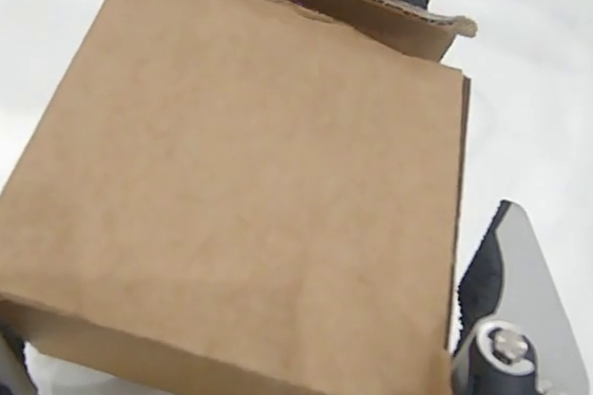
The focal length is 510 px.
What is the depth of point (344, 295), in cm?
8.7
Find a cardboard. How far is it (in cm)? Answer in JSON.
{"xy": [227, 215], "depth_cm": 8.7}
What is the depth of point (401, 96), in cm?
10.8
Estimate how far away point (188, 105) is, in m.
0.097
